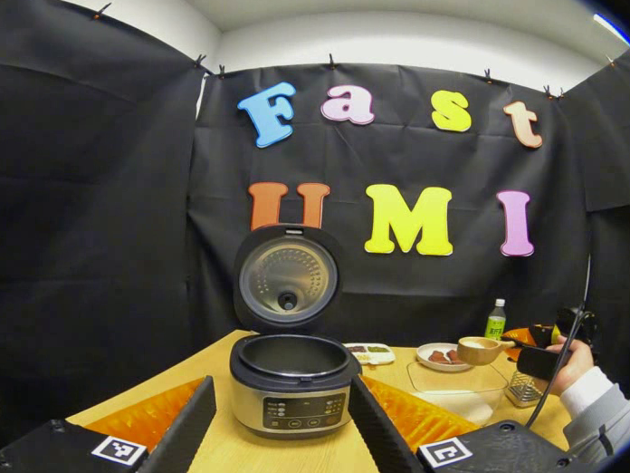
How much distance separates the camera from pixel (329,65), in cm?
117.3 centimeters
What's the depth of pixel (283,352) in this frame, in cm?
51.2 centimeters
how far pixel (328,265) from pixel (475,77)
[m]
1.417 meters
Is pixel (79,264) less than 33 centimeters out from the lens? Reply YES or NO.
NO
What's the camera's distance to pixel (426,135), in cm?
111.1 centimeters
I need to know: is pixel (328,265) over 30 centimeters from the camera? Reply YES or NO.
YES
